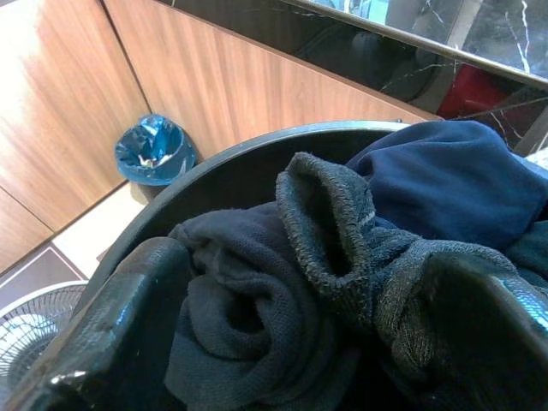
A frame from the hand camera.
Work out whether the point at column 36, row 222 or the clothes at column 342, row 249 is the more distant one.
the point at column 36, row 222

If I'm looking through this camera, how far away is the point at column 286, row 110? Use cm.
about 68 cm

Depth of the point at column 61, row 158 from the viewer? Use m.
about 0.90 m

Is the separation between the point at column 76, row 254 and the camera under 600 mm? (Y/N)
N

